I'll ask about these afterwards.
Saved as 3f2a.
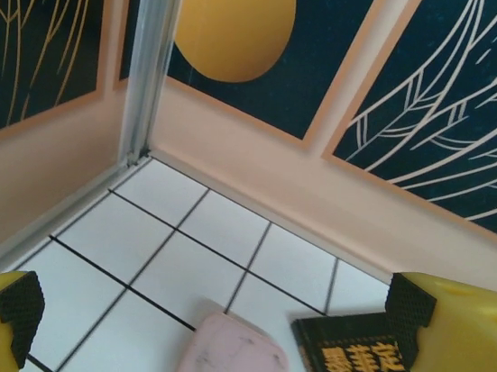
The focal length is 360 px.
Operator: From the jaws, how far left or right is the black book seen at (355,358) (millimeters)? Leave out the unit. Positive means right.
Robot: 144
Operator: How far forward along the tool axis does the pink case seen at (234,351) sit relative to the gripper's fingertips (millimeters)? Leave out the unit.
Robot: 137
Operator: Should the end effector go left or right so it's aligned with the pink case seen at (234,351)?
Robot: right
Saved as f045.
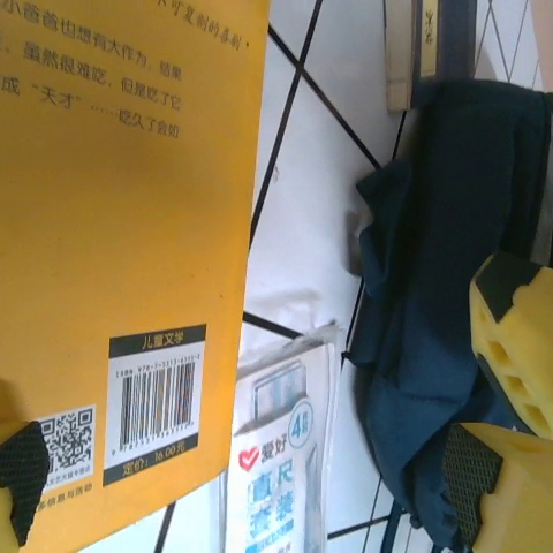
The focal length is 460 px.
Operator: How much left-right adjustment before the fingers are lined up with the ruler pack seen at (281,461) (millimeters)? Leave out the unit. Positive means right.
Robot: 17
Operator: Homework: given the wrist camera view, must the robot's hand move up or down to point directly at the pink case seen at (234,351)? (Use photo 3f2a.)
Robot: down
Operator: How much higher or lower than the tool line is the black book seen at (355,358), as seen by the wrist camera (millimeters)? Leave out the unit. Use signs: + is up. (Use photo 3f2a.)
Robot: -263
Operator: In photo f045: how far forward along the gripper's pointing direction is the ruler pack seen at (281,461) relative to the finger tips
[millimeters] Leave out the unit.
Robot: 76
